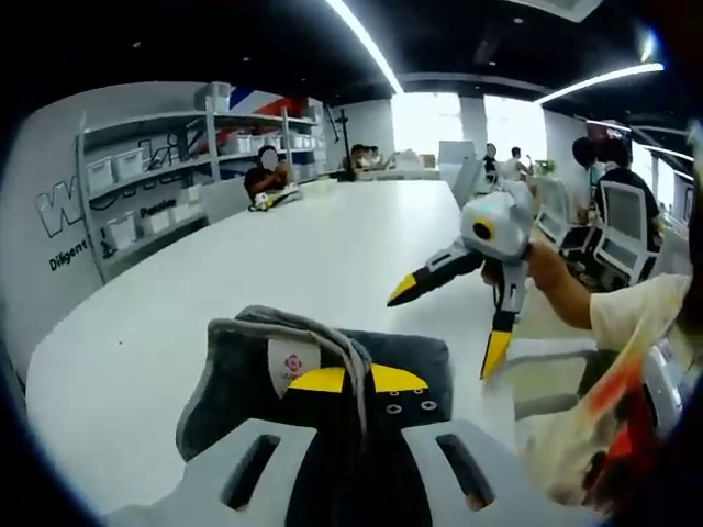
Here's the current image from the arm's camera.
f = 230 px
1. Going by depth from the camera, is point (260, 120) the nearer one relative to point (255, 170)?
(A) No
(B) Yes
A
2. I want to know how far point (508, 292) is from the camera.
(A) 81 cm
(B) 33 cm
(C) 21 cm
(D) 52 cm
C
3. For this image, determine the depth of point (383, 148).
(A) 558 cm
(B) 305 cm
A
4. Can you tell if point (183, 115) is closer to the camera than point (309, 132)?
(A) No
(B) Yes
B
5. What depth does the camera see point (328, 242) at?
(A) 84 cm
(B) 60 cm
B
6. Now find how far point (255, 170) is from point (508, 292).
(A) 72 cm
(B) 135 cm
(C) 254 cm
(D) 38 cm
C
